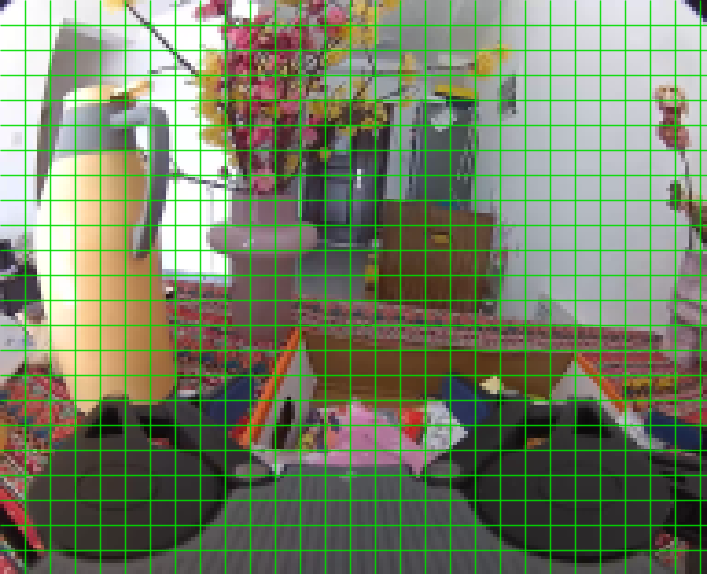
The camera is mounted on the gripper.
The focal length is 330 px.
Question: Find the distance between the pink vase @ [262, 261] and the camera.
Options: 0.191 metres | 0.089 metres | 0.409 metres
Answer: 0.409 metres

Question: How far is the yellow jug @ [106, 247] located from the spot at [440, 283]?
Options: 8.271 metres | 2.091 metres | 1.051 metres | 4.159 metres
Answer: 1.051 metres

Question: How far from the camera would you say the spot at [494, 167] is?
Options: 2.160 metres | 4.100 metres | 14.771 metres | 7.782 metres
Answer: 2.160 metres

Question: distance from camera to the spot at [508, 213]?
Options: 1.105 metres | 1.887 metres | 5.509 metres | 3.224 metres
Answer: 1.887 metres

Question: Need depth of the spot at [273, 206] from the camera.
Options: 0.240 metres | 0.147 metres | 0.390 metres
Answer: 0.390 metres

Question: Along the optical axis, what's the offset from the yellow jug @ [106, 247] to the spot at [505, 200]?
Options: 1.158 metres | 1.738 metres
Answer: 1.738 metres

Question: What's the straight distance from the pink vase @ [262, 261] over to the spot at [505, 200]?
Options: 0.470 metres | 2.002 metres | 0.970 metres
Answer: 2.002 metres

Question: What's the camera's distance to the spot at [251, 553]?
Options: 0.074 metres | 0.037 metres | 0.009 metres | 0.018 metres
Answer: 0.037 metres

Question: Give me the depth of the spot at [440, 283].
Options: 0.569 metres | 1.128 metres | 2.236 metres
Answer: 1.128 metres

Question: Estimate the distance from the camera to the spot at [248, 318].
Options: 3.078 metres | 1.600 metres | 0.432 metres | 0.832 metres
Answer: 0.432 metres

